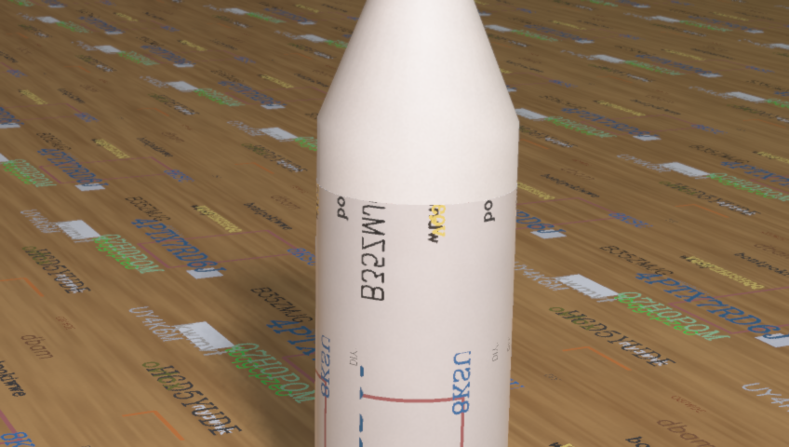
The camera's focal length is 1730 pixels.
> What's the extra depth of the spot at (329, 46) beyond the spot at (501, 372)? No need to be exact.
87 cm.
> Pick the nearer of the spot at (407, 133) and the spot at (278, 388).
The spot at (407, 133).
> How far does the camera sit from the spot at (429, 220)? No need to be exact.
43 cm.
> Quick one: depth of the spot at (410, 315)? No need to be exact.
44 cm.
